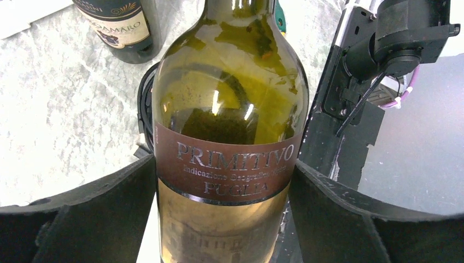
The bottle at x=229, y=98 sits 6.8 cm from the gripper's fingertips.
